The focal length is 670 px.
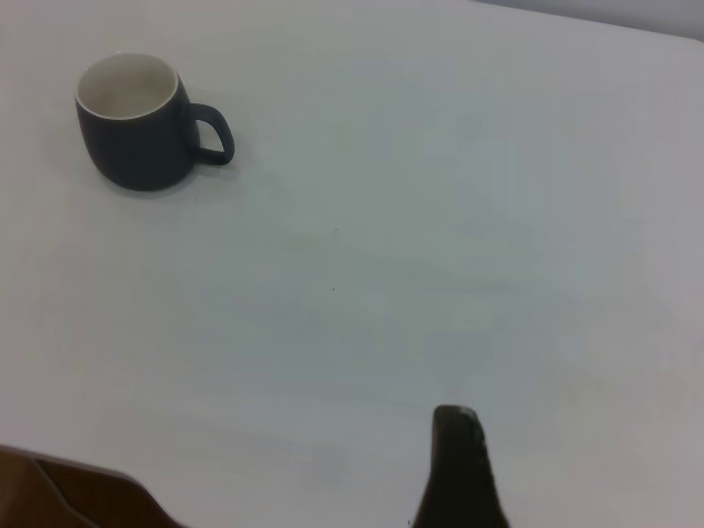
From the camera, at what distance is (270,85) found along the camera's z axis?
664 mm

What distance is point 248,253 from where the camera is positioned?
558mm

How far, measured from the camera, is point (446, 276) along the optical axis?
54.9 cm

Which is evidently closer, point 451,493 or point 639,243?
point 451,493

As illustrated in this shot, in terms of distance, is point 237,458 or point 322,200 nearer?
point 237,458

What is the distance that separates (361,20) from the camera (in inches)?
28.24

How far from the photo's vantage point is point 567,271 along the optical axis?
55.4 centimetres

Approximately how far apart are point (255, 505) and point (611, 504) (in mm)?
239

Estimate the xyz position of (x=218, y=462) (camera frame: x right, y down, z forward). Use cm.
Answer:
(-8.8, 13.4, 46.6)

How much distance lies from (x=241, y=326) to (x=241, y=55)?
31.0cm

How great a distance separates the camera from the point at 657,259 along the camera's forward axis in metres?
0.562

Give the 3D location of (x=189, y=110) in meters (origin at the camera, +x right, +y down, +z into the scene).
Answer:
(-0.127, -0.130, 0.549)

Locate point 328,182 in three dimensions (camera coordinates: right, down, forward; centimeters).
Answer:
(-1.6, -7.9, 60.0)

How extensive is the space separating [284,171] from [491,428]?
287 mm

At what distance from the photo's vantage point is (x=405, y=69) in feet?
2.225

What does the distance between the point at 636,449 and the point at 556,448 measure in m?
0.056

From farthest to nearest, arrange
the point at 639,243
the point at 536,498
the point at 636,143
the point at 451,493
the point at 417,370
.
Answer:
the point at 636,143, the point at 639,243, the point at 417,370, the point at 536,498, the point at 451,493

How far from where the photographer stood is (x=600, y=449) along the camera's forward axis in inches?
18.71

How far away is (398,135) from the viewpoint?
2.072 ft

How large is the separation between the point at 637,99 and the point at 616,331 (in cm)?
26.4

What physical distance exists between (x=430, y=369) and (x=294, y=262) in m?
0.143

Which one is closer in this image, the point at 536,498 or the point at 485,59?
the point at 536,498

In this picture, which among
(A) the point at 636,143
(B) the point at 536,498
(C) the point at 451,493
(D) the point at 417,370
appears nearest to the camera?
(C) the point at 451,493
